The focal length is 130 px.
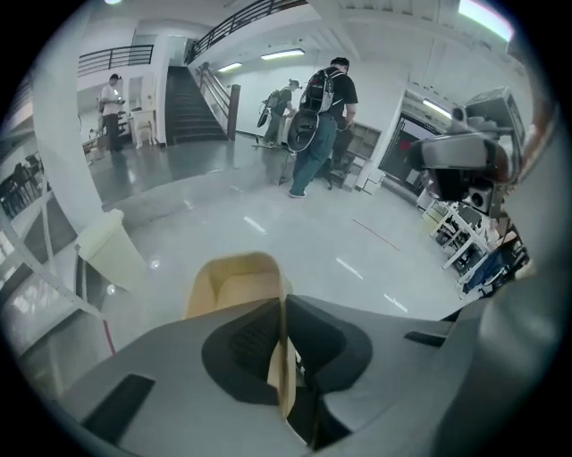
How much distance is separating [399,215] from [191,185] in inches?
138.15

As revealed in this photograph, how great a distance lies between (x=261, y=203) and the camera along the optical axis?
1465 mm

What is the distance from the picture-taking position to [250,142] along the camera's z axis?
9.448ft

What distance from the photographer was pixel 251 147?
7.932ft

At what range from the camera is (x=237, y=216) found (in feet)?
4.03

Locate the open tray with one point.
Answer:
(235, 284)

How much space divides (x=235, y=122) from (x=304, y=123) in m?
2.18

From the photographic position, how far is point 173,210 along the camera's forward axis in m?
1.05

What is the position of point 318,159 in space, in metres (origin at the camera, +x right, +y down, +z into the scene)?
(0.390, -0.812, 1.477)

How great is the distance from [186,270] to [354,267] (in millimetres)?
1272

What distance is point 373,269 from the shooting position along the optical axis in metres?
1.09

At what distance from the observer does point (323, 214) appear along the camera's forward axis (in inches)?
62.82

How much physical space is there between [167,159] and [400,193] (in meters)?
6.29

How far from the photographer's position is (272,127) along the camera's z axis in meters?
2.65

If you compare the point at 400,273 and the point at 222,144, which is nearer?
the point at 400,273

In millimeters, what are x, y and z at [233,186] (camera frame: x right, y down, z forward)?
(-601, -481, 1469)

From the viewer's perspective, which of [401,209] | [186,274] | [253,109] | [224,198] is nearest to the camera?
[186,274]

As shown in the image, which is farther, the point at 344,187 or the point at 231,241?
the point at 344,187

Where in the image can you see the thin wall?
[283,356]
